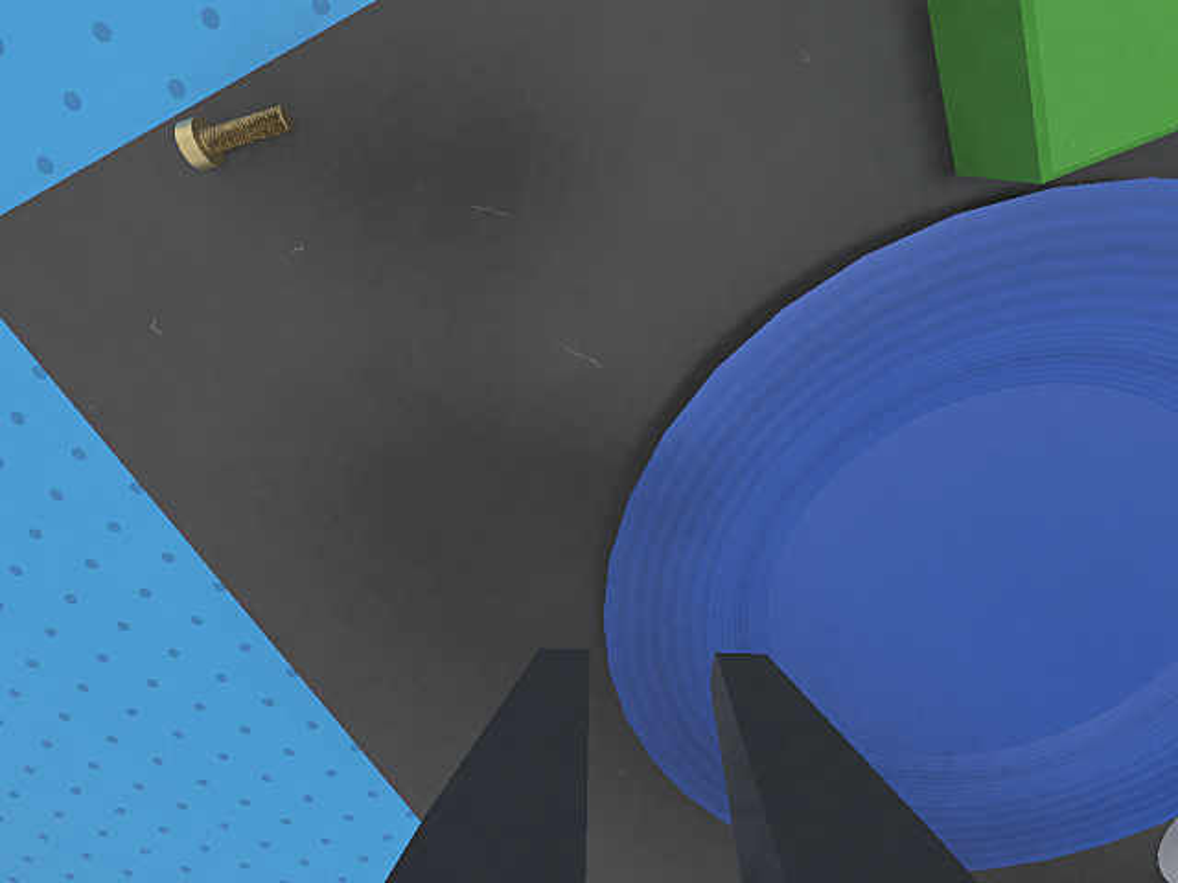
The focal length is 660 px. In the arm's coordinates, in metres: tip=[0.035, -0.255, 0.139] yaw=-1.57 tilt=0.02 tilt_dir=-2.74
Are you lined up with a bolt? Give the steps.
Bolt: at (227, 135)
Spot straight below the gripper: (623, 412)
Gap right in the image ≈ -0.100 m
Gap up in the image ≈ 0.074 m
Image right, in the arm's axes = (cos(yaw), sin(yaw)) = (cos(-1.57), sin(-1.57)) = (0.001, -1.000)
Image up, in the arm's axes = (-sin(yaw), cos(yaw)) = (1.000, 0.001)
Move = gap right * image right + gap up * image up = -0.100 * (0.001, -1.000) + 0.074 * (1.000, 0.001) = (0.074, 0.100) m
New position = tip + move = (0.035, -0.255) + (0.074, 0.100) = (0.109, -0.155) m
Distance to move = sqrt(0.074^2 + 0.100^2) = 0.124 m
Lined up (within 0.02 m)? 0.124 >= 0.02, so no
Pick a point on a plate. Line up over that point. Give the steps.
Plate: at (939, 527)
Spot straight below the gripper: (623, 412)
Gap right in the image ≈ 0.102 m
Gap up in the image ≈ -0.036 m
Image right, in the arm's axes = (cos(yaw), sin(yaw)) = (cos(-1.57), sin(-1.57)) = (0.001, -1.000)
Image up, in the arm's axes = (-sin(yaw), cos(yaw)) = (1.000, 0.001)
Move = gap right * image right + gap up * image up = 0.102 * (0.001, -1.000) + (-0.036) * (1.000, 0.001) = (-0.036, -0.102) m
New position = tip + move = (0.035, -0.255) + (-0.036, -0.102) = (-0.001, -0.357) m
Distance to move = sqrt((-0.036)^2 + (-0.102)^2) = 0.108 m
Lined up to begin with (within 0.02 m)? 0.108 >= 0.02, so no
